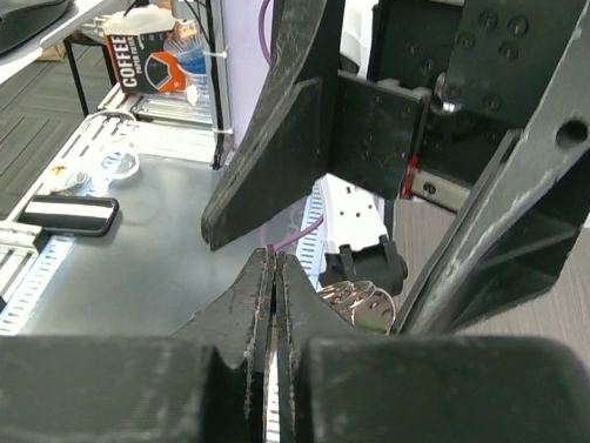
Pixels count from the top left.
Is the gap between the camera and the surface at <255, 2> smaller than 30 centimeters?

Nope

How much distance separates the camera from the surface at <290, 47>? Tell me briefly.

Somewhere near 17.5 centimeters.

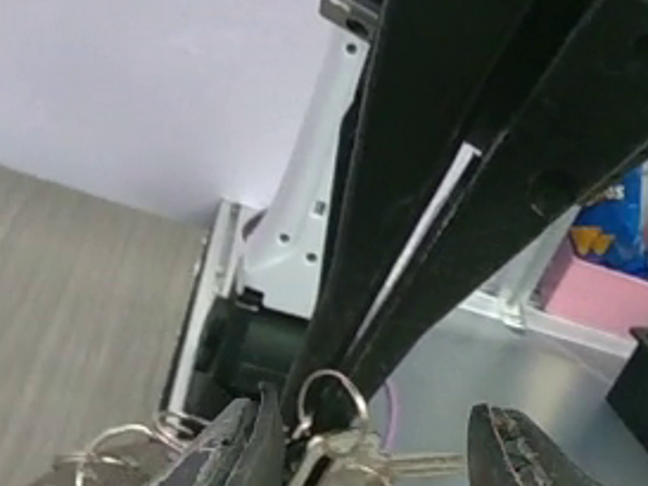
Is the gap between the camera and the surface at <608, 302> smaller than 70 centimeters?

Nope

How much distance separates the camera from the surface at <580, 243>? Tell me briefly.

Somewhere near 87.8 centimeters.

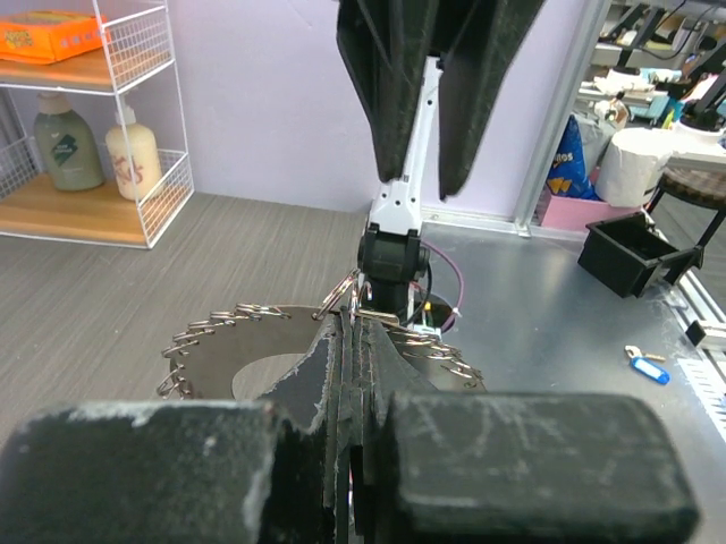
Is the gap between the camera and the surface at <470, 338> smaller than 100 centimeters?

Yep

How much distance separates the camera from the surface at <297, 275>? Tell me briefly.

Somewhere near 69.4 centimeters.

